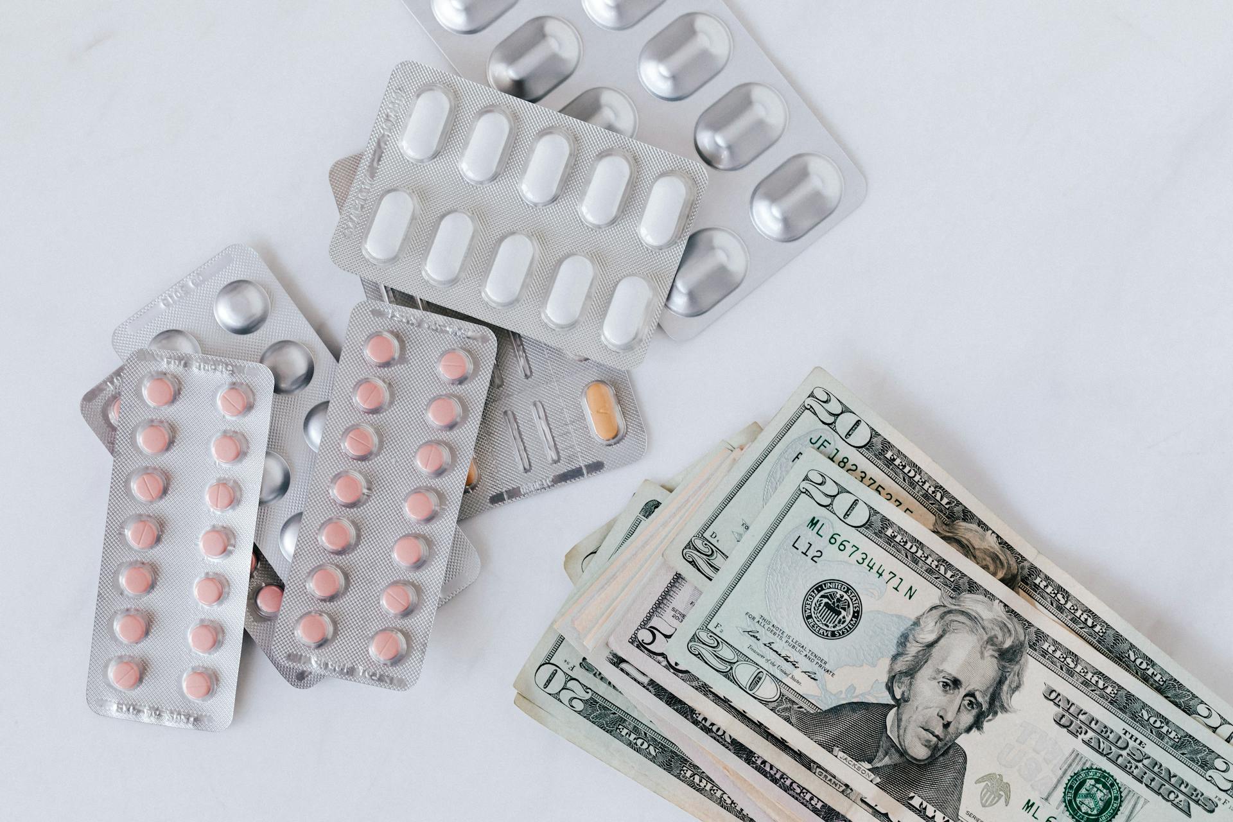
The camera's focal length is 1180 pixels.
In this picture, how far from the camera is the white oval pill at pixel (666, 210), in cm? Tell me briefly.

About 32.3 centimetres.

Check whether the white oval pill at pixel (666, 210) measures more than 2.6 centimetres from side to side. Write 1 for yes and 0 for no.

0

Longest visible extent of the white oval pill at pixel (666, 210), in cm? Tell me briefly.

Roughly 2.1 centimetres.

